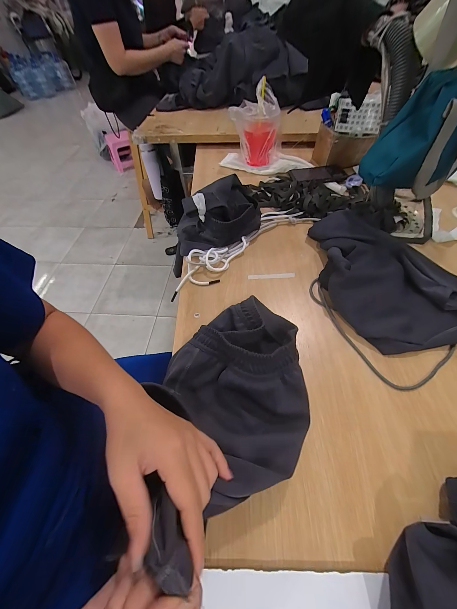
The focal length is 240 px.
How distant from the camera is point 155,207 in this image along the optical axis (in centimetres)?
161.2

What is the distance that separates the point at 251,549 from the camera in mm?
269

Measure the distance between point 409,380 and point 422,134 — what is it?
1.305ft

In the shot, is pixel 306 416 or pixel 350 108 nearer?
pixel 306 416

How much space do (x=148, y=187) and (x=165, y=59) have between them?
1.982 ft

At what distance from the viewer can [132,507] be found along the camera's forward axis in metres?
0.19

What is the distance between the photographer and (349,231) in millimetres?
489

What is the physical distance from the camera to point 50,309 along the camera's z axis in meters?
0.34

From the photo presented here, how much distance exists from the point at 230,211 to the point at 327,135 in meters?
0.45

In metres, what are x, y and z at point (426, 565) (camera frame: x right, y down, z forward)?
(0.182, 0.240, 0.220)

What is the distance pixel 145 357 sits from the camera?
519mm

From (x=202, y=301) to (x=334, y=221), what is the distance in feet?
1.09

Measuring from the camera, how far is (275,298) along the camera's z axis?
478 mm

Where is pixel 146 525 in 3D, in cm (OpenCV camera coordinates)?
(-6.2, 16.8, 18.2)

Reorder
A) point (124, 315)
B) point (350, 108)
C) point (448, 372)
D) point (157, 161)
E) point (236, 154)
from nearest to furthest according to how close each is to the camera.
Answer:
point (448, 372), point (350, 108), point (236, 154), point (157, 161), point (124, 315)

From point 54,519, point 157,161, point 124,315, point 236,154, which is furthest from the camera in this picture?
point 124,315

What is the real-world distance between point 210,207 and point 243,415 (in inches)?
16.33

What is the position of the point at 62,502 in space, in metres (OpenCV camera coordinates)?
(-0.203, 0.242, 0.293)

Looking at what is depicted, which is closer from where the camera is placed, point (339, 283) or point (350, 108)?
point (339, 283)

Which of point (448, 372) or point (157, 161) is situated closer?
point (448, 372)

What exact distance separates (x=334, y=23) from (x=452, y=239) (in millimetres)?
520

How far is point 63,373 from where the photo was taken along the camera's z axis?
282 millimetres

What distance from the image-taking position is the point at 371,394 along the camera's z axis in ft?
1.19
